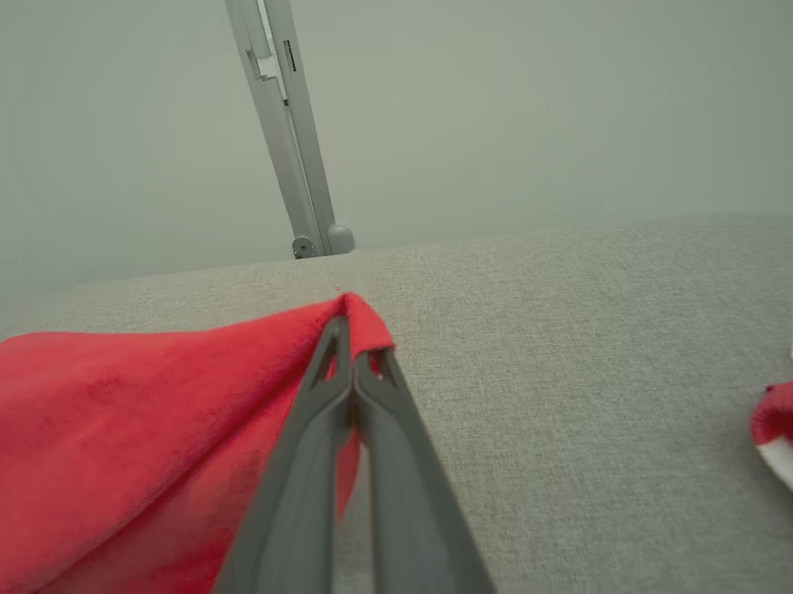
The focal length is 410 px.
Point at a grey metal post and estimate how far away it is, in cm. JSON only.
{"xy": [294, 132], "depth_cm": 56.2}
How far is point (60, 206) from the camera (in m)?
0.657
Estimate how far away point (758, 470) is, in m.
0.148
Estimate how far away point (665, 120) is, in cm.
50.0
